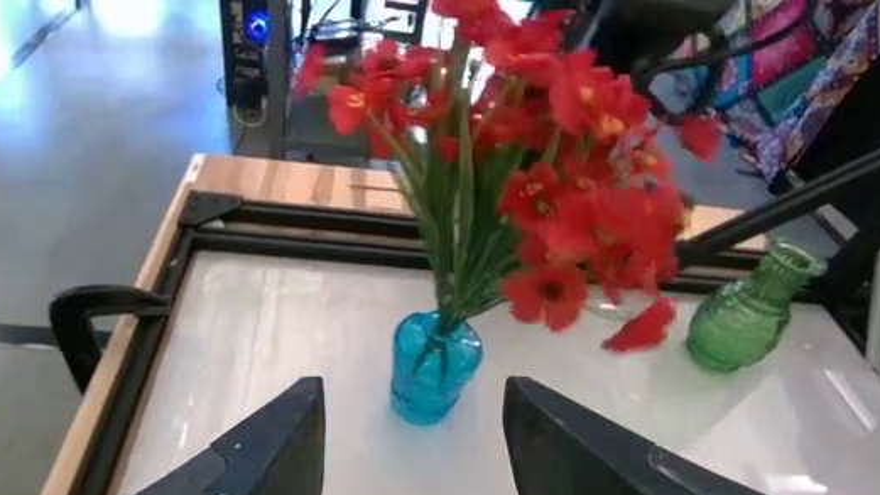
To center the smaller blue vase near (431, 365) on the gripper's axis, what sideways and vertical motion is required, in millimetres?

36 to the right and 118 down

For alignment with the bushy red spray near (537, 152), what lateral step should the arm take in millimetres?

68 to the right

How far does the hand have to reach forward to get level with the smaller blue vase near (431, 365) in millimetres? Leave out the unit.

261

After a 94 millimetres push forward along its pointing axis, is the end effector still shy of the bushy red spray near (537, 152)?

yes

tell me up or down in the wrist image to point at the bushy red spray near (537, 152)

up

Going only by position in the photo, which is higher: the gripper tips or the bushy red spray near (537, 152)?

the bushy red spray near (537, 152)

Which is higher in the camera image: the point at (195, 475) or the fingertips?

the fingertips

